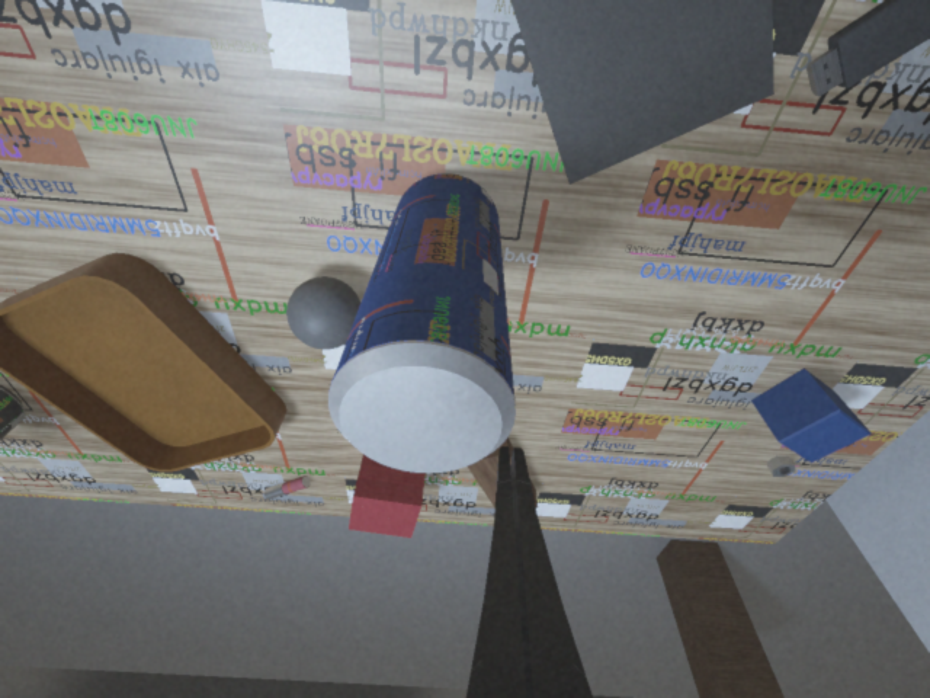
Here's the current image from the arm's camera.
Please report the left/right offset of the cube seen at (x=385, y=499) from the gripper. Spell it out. left: seven centimetres
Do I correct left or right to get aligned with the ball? left
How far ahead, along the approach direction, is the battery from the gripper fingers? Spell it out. fourteen centimetres
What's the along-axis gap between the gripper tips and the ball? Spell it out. eleven centimetres
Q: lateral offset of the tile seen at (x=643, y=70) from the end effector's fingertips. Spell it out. right: six centimetres
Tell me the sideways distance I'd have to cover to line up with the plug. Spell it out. right: fourteen centimetres
